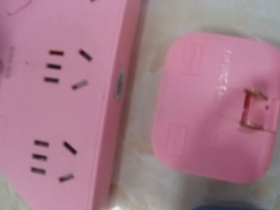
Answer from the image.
Query: Edge to edge, how wide is the pink plug at [219, 107]? Use a full sentence.
Result: A gripper closing on the pink plug at [219, 107] needs an opening of about 5.5 centimetres.
